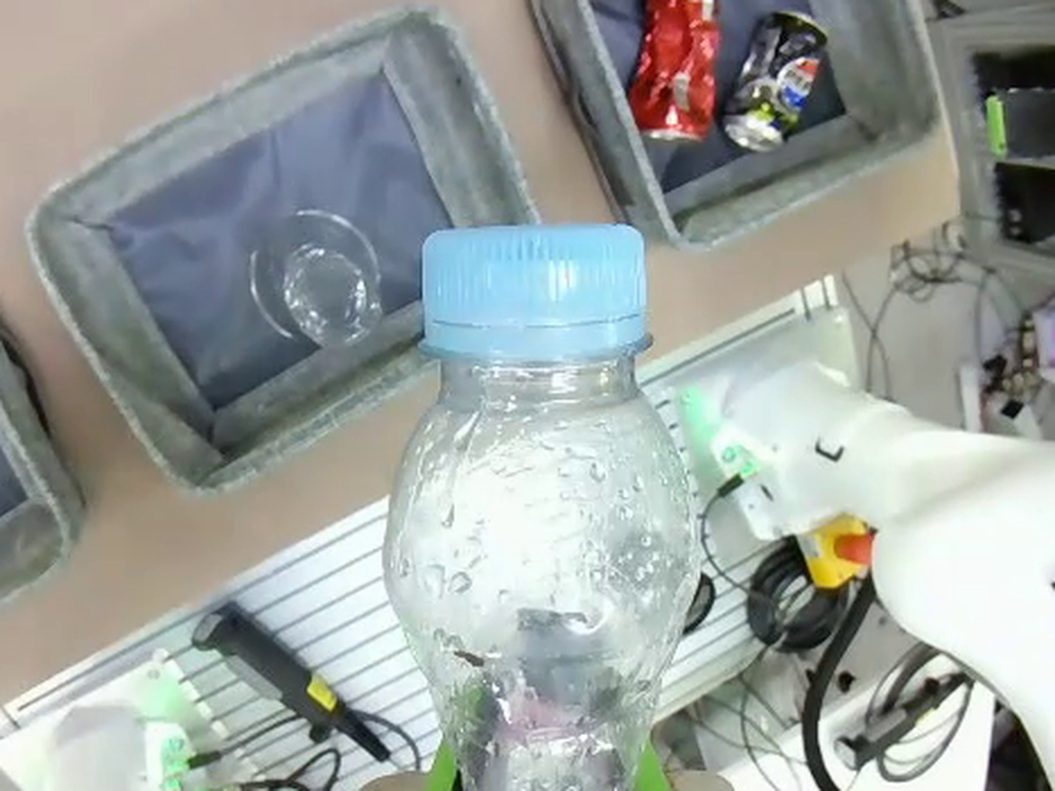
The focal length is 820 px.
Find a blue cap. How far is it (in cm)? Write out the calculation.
Location: (513, 290)
Edges: (535, 227), (535, 360)
Size in the image = 360 − 227 = 133 px
Physical size ≈ 1.6 cm
Distance from the camera = focal length × physical size ÷ size in the image = 820 × 1.6 ÷ 133 = 9.9 cm
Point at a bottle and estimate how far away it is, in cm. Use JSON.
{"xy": [538, 539], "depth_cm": 9.6}
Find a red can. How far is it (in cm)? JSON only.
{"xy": [674, 91], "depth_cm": 51.4}
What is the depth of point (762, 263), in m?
0.645
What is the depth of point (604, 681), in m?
0.102
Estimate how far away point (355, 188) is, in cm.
52.4
